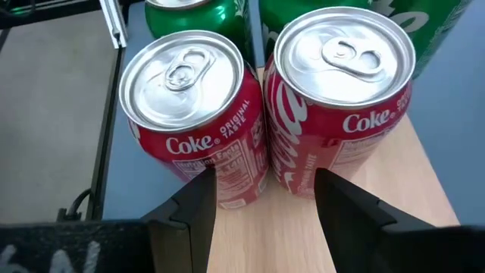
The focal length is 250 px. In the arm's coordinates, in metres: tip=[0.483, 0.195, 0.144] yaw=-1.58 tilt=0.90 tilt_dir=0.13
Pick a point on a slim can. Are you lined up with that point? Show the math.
Slim can: at (220, 16)
Going straight down, the gripper lands at: (280, 222)
Error right in the picture: about -0.020 m
Error up in the picture: about 0.083 m
Picture right, in the arm's axes = (cos(yaw), sin(yaw)) = (cos(-1.58), sin(-1.58)) = (-0.009, -1.000)
Picture up, in the arm's axes = (-sin(yaw), cos(yaw)) = (1.000, -0.009)
Move = error right * picture right + error up * picture up = -0.020 * (-0.009, -1.000) + 0.083 * (1.000, -0.009) = (0.083, 0.019) m
Target = tip + move = (0.483, 0.195) + (0.083, 0.019) = (0.566, 0.214) m
Length of the move = sqrt(0.083^2 + 0.019^2) = 0.085 m
Lined up (within 0.02 m)? 0.085 >= 0.02, so no
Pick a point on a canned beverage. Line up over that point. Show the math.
Canned beverage: at (191, 95)
Going straight down, the gripper lands at: (280, 222)
Error right in the picture: about -0.026 m
Error up in the picture: about 0.024 m
Picture right, in the arm's axes = (cos(yaw), sin(yaw)) = (cos(-1.58), sin(-1.58)) = (-0.009, -1.000)
Picture up, in the arm's axes = (-sin(yaw), cos(yaw)) = (1.000, -0.009)
Move = error right * picture right + error up * picture up = -0.026 * (-0.009, -1.000) + 0.024 * (1.000, -0.009) = (0.024, 0.026) m
Target = tip + move = (0.483, 0.195) + (0.024, 0.026) = (0.507, 0.221) m
Length of the move = sqrt(0.024^2 + 0.026^2) = 0.035 m
Lined up before the move (within 0.02 m)? 0.035 >= 0.02, so no
